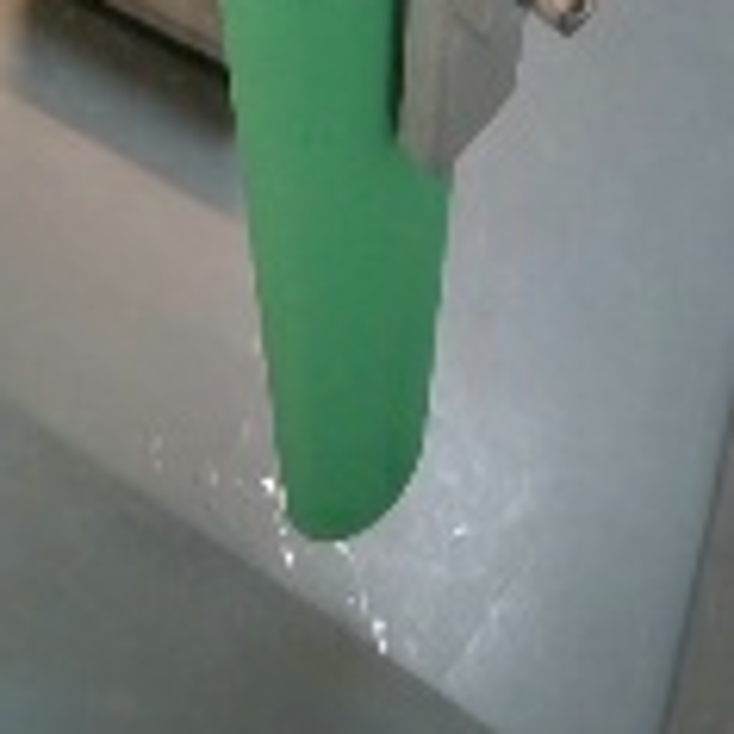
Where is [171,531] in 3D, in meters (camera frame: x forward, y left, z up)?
(0.314, 0.063, -0.039)

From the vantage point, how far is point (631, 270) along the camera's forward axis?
0.380m

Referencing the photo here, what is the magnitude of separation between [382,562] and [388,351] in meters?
0.158

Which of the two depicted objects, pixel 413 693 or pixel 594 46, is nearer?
pixel 413 693

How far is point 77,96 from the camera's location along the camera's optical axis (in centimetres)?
39.2

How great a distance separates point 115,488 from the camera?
1.053 feet

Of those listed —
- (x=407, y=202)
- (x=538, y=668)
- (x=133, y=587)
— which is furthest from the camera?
(x=538, y=668)

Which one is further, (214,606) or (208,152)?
(208,152)

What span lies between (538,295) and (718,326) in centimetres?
6.8

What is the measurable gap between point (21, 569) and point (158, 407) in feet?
0.279

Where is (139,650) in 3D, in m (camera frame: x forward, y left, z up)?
(0.269, 0.062, -0.057)

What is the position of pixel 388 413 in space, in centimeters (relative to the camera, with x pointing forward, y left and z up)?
(20.2, -0.4, -0.7)

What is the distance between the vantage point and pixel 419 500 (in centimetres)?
34.2

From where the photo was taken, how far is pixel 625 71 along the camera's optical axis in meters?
0.413

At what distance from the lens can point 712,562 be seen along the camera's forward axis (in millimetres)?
329

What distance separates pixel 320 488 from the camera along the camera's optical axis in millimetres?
221

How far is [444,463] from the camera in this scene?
0.348m

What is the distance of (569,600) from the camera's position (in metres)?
0.334

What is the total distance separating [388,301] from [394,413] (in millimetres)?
33

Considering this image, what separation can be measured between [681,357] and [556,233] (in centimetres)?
5.8

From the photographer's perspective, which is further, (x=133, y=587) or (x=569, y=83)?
(x=569, y=83)

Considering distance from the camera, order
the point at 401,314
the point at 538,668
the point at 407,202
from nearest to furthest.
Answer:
1. the point at 407,202
2. the point at 401,314
3. the point at 538,668

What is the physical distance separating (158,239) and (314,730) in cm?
16.2
